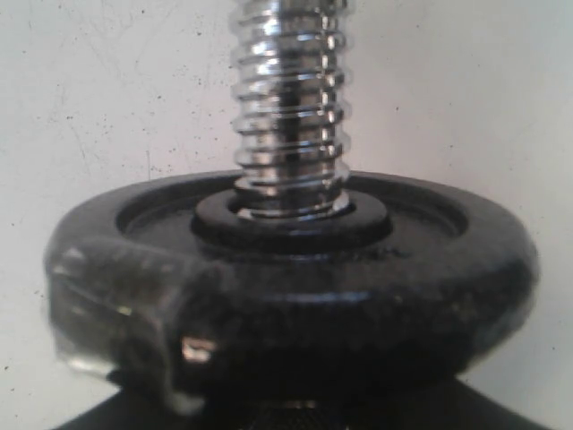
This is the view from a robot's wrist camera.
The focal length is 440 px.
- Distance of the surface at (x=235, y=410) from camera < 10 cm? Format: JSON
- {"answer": true}
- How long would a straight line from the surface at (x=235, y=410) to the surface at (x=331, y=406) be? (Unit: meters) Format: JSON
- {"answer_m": 0.014}
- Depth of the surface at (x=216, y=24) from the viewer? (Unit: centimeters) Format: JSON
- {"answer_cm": 16.1}
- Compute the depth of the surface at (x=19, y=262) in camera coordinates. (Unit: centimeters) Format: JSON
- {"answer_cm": 15.3}
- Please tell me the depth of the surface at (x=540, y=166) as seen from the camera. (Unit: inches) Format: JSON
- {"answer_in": 7.5}
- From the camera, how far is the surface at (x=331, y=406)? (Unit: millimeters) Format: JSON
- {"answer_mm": 64}
